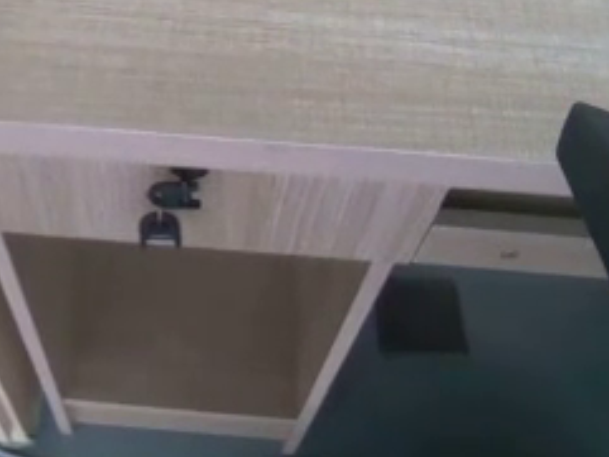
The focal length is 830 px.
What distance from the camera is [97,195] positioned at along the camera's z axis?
45.6 cm

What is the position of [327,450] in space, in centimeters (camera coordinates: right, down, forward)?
(2.2, 27.4, 105.4)

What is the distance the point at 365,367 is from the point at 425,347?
0.085m

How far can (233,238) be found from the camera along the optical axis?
0.515 m

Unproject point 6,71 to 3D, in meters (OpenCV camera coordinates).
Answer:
(-0.152, -0.080, 0.393)

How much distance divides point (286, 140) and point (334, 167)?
3.1cm

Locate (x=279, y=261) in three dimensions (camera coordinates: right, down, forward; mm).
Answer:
(-36, 40, 1033)

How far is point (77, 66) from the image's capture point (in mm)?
402

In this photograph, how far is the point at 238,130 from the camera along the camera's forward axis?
401 millimetres

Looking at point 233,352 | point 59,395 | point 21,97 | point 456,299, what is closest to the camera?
point 21,97

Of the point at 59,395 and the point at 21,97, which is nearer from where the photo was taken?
the point at 21,97

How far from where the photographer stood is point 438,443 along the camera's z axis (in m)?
1.083

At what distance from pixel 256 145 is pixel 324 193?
7.6cm

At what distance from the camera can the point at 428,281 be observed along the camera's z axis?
3.897 ft

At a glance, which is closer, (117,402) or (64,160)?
(64,160)

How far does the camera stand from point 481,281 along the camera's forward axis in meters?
1.217

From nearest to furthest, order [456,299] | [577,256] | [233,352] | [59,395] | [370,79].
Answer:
[370,79]
[577,256]
[59,395]
[233,352]
[456,299]

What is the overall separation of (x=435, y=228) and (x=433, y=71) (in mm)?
111

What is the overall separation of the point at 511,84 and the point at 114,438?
0.757m

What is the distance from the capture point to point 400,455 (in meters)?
1.067

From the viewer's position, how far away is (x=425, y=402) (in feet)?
3.636

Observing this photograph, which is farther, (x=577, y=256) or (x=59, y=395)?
(x=59, y=395)

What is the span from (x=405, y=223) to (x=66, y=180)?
201mm
